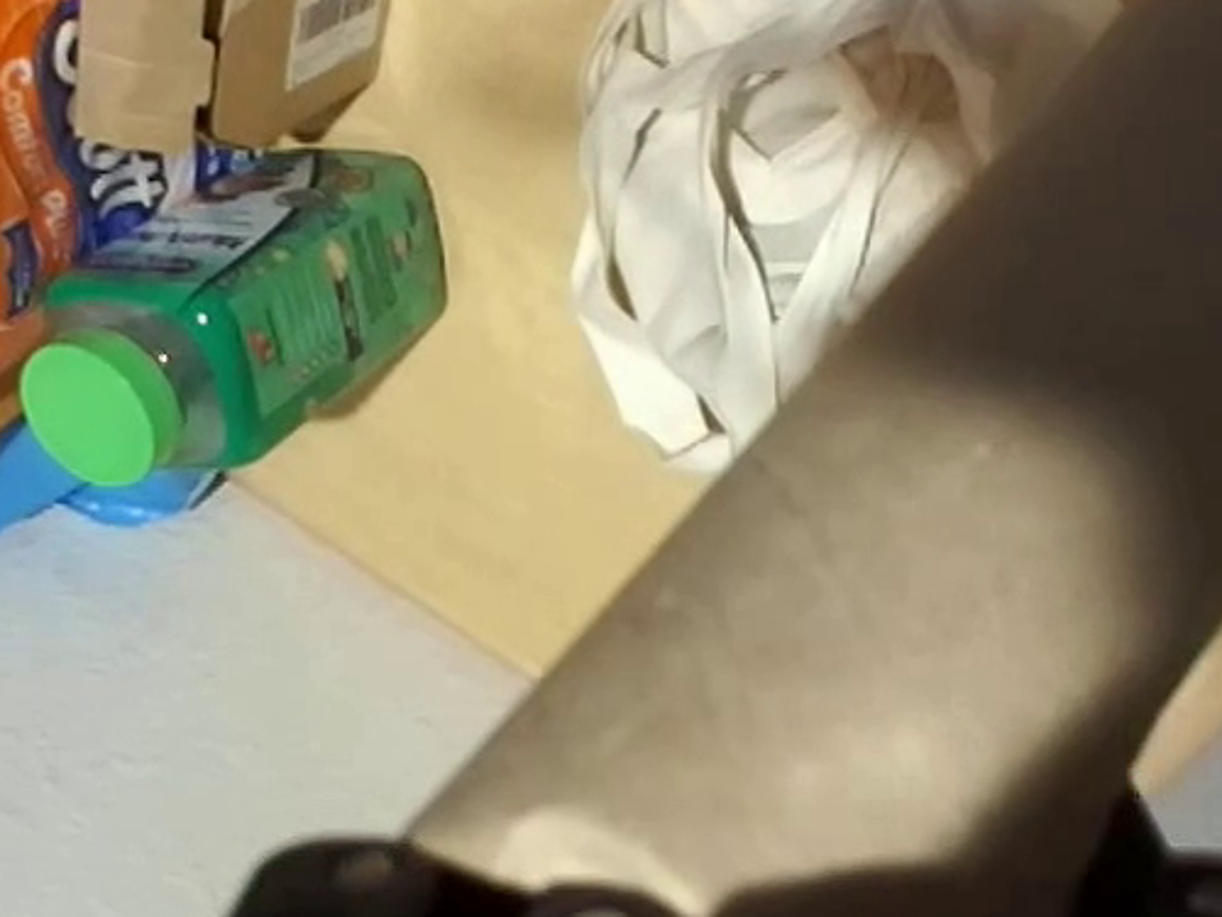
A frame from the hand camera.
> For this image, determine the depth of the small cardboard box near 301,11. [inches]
Roughly 27 in.
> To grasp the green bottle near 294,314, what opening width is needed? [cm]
Roughly 10 cm.
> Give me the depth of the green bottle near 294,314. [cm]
Roughly 70 cm.
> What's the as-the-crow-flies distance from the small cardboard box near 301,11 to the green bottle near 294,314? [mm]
Roughly 114 mm.
